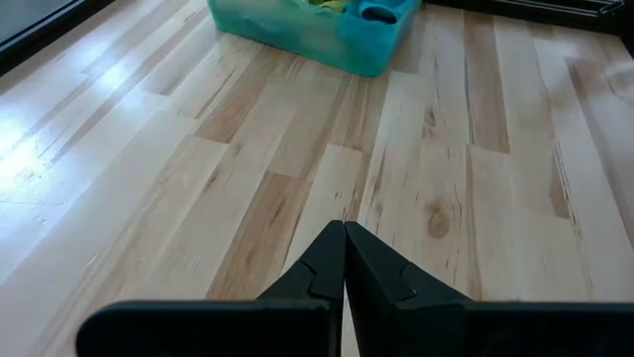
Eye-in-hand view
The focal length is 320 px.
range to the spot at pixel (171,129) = 31cm
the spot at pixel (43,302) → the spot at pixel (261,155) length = 19cm
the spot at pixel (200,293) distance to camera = 22cm
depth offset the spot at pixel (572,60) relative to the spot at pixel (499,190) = 14cm
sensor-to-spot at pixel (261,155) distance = 30cm
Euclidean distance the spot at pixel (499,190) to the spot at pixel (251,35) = 34cm
